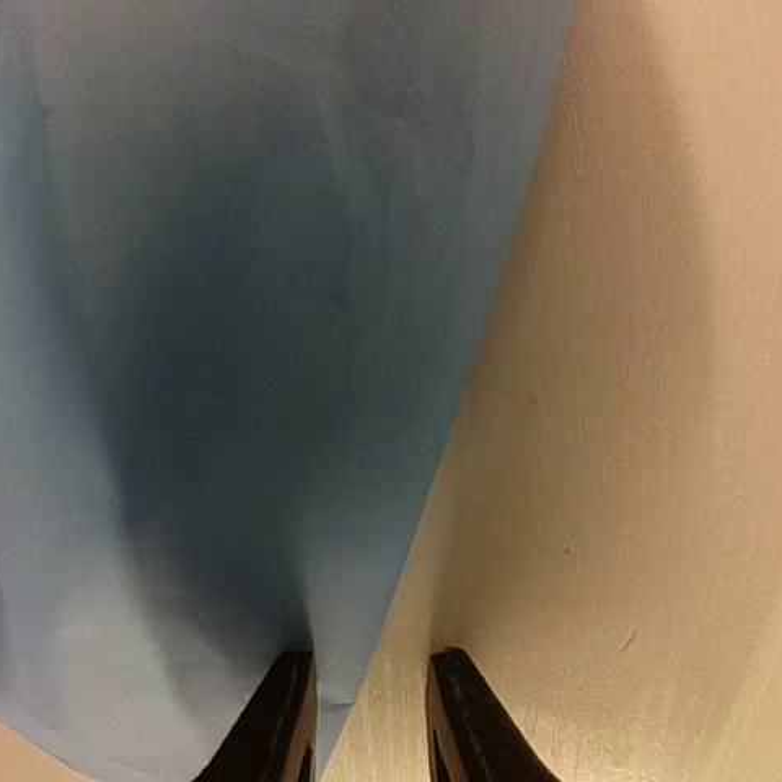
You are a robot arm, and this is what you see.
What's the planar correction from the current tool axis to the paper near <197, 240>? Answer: left: 3.3 cm, then up: 7.0 cm
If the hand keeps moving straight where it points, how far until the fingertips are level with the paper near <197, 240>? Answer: 3.6 cm
